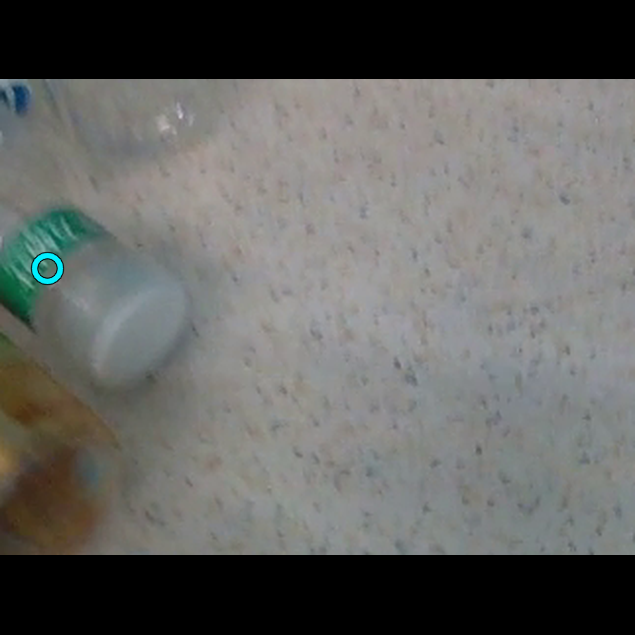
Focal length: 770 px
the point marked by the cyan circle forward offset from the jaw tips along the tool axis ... 13.3 centimeters
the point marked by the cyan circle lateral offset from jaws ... left: 7.8 centimeters
